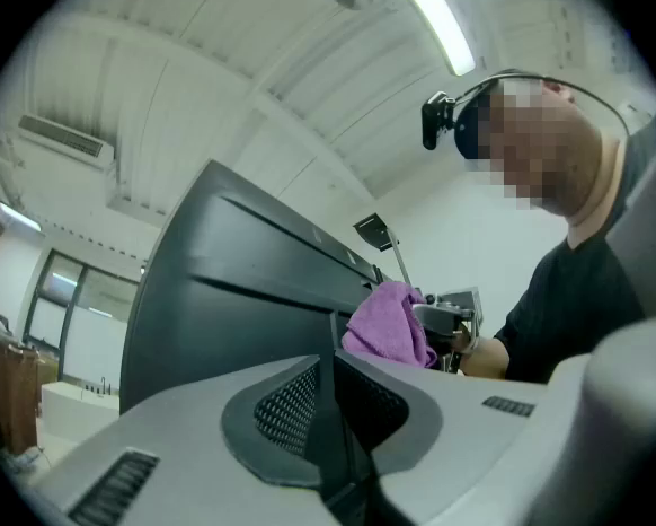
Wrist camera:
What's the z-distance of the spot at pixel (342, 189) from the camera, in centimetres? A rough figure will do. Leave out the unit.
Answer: 178
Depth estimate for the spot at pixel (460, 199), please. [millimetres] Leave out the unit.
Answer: 1155
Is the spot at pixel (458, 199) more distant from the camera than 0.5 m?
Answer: yep
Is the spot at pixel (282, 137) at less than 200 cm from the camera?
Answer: yep
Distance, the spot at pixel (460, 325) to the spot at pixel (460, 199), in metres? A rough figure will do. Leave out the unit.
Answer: 1.45
